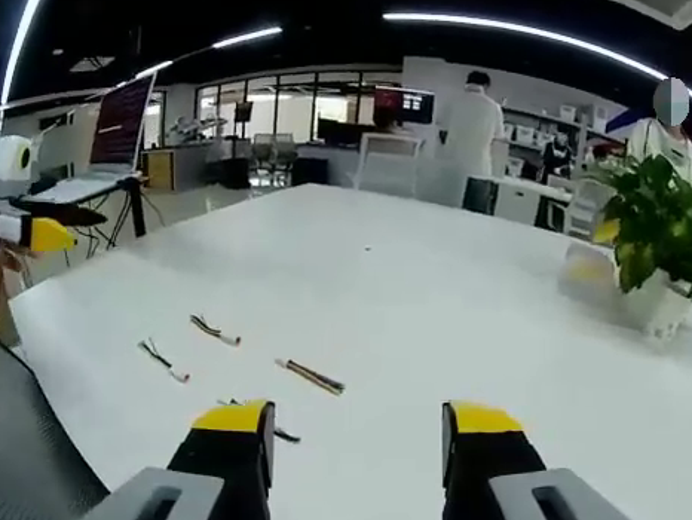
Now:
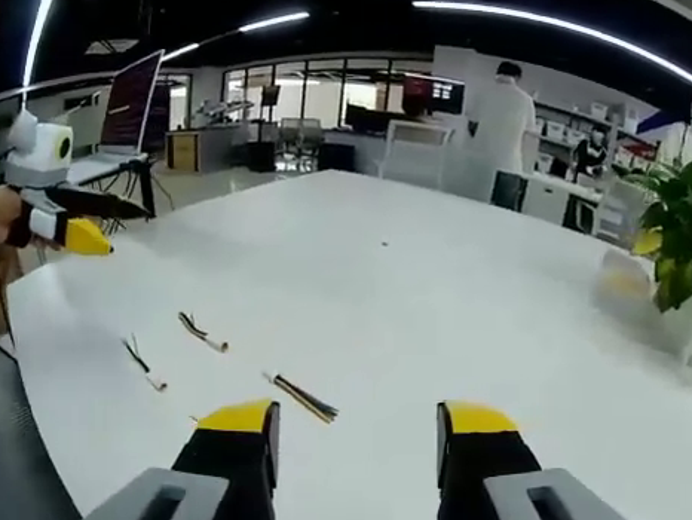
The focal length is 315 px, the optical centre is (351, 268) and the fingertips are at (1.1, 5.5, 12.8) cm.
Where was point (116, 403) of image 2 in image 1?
[140, 399]
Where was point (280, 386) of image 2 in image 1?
[293, 369]
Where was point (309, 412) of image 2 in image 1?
[320, 388]
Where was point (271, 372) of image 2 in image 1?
[283, 358]
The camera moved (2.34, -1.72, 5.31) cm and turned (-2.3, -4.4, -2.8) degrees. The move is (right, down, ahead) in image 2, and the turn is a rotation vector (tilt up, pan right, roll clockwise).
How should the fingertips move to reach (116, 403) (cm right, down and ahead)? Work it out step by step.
In image 1: (140, 399)
Lens distortion: too large to triangulate
Estimated depth ≈ 21.2 cm
Right of the camera ≈ -21.9 cm
Down from the camera ≈ 12.6 cm
From the fingertips = (right, down, depth) − fingertips = (-21.9, 12.6, 21.2) − (1.1, 5.5, 12.8) = (-23.0, 7.1, 8.4) cm
Between the fingers? no
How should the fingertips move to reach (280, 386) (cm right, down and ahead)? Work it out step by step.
In image 1: (293, 369)
Lens distortion: small
Corrected for the turn = (293, 369) rotated by (2.3, 4.4, 2.8) degrees = (314, 352)
Shift in x = 314 − 280 = 34 px
Pixels from centre = 314 − 351 = -37 px
Depth = (focal length × move right − pixels from centre × move ahead) ÷ shift = (315 × 2.34 − (-37) × 5.31) ÷ 34 = (737.1 − (-196.47)) ÷ 34 = 933.57 ÷ 34 = 27.5 cm
Right of the camera ≈ -6.6 cm
Down from the camera ≈ 11.0 cm
From the fingertips = (right, down, depth) − fingertips = (-6.6, 11.0, 27.5) − (1.1, 5.5, 12.8) = (-7.7, 5.5, 14.7) cm
Between the fingers? no
